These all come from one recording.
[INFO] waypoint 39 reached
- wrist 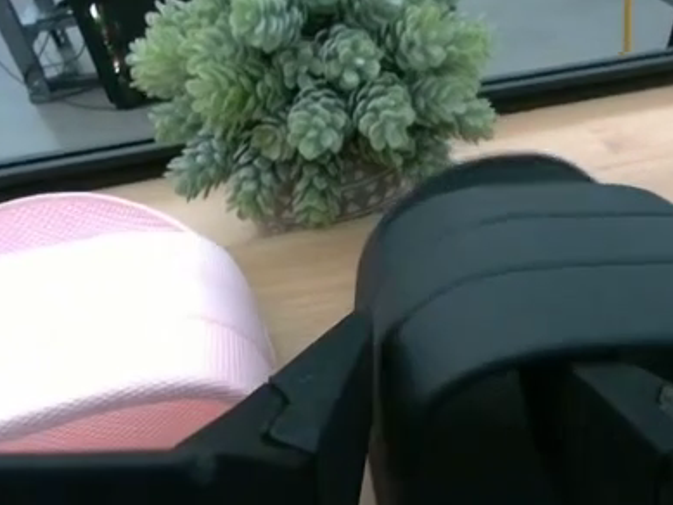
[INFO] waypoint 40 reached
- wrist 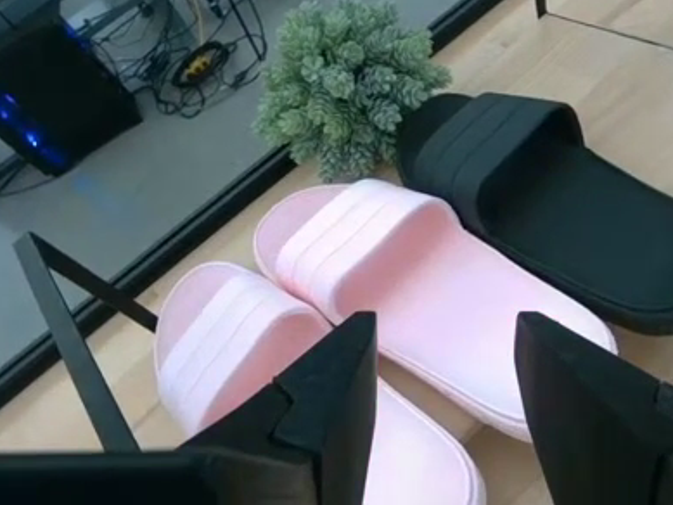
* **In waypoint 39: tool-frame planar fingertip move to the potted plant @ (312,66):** left: 4.2 centimetres, up: 4.7 centimetres
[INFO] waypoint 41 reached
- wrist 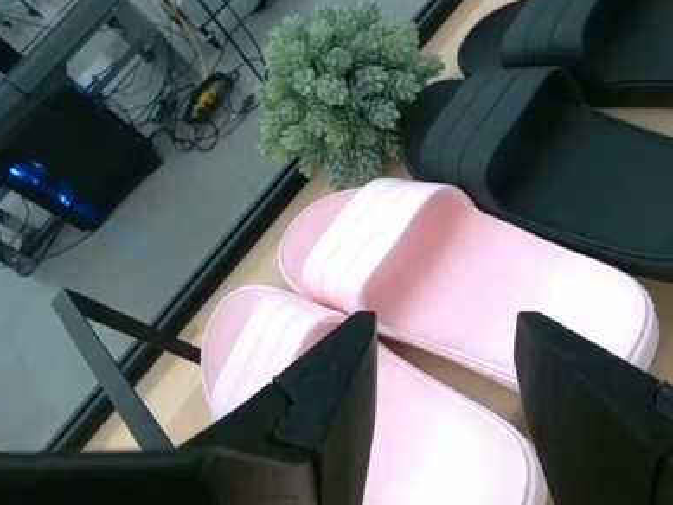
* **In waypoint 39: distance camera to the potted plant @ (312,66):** 19.7 centimetres
